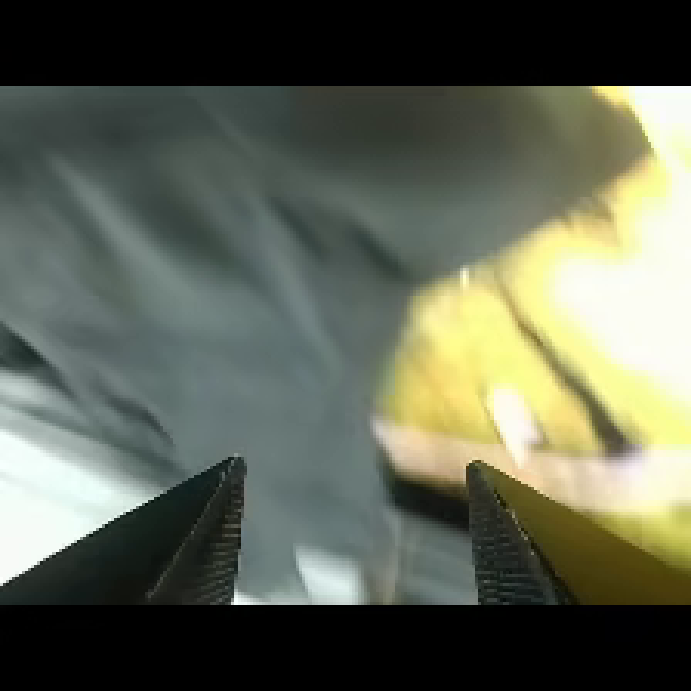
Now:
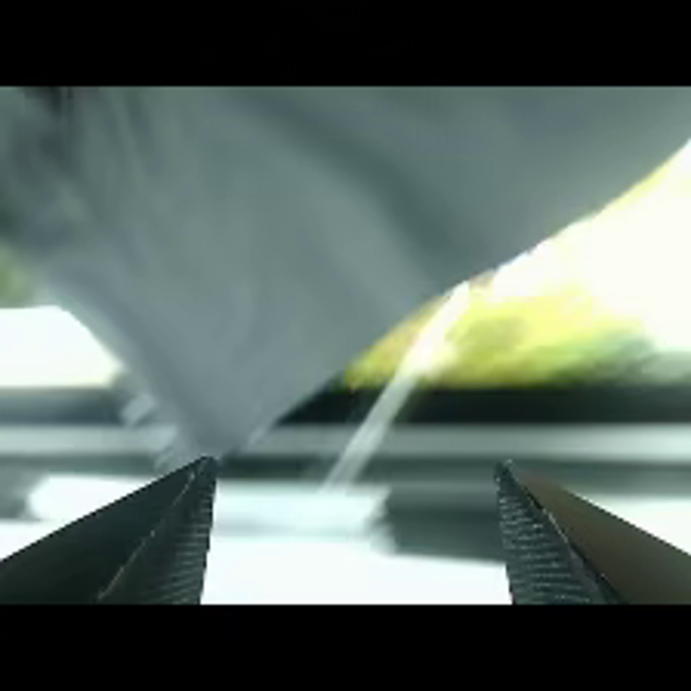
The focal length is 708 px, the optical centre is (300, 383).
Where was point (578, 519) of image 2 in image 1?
on the gripper
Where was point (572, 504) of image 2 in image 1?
on the gripper
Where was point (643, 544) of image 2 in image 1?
on the gripper
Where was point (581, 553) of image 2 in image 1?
on the gripper
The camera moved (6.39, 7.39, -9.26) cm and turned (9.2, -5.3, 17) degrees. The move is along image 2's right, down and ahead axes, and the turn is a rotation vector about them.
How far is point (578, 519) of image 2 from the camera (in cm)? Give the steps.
Same point in image 1: it moves with the camera, so can't triangulate
Depth by eye ≈ 13.6 cm
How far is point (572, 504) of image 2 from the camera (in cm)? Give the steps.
Same point in image 1: it moves with the camera, so can't triangulate
Depth by eye ≈ 14.6 cm
